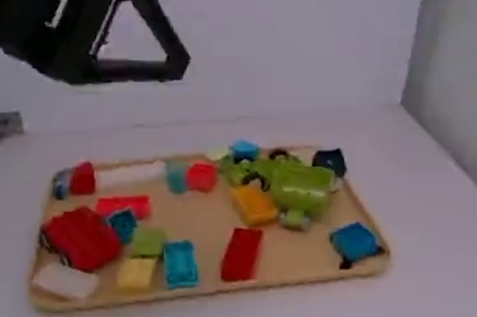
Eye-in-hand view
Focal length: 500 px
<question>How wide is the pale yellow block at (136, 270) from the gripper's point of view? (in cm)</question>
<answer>~3.6 centimetres.</answer>
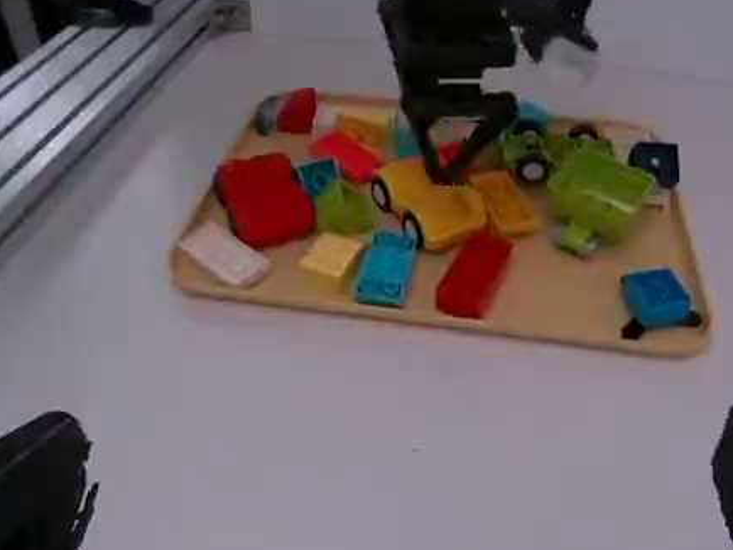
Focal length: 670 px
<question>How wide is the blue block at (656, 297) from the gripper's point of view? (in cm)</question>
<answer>~4.1 centimetres.</answer>
